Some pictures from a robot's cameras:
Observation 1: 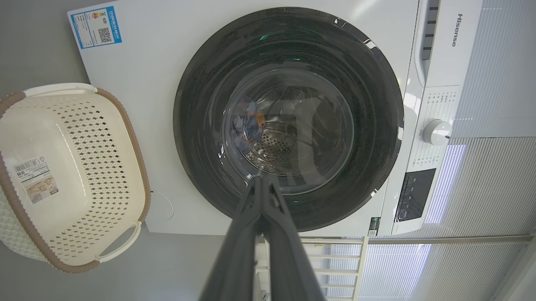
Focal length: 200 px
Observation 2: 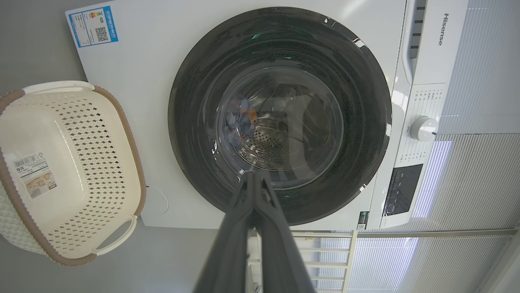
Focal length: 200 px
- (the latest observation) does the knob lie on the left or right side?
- Right
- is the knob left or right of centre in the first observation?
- Right
